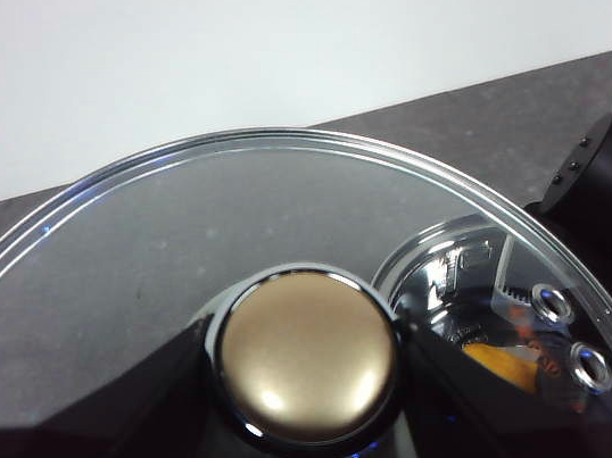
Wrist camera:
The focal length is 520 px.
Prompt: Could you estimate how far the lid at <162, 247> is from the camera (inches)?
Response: 7.0

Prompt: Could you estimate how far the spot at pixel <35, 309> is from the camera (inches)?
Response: 6.3

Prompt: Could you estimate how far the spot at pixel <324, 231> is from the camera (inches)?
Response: 7.3

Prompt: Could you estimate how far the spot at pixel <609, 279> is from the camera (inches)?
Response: 9.0

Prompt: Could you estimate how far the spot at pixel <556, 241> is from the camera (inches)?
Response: 6.9

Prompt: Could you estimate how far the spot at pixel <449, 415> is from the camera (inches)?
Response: 3.7

